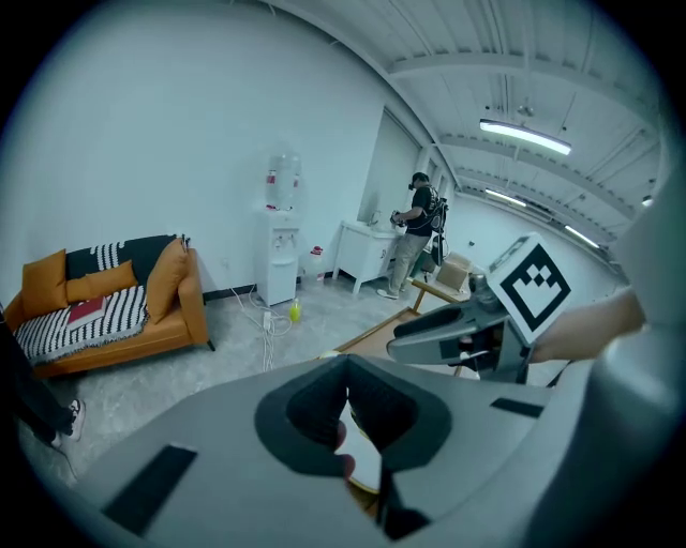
* **farther target (point column 460, row 223, point column 436, row 301):** point column 460, row 223
* **camera-to-point column 376, row 160 distance:** 196 cm
* **point column 388, row 271 distance from lens:** 238 cm
* **distance point column 376, row 160 to point column 388, row 271:** 164 cm
* **depth at point column 388, row 248:** 207 cm
* **point column 397, row 256 camera range:** 207 cm
* **point column 407, row 258 z-depth:** 199 cm
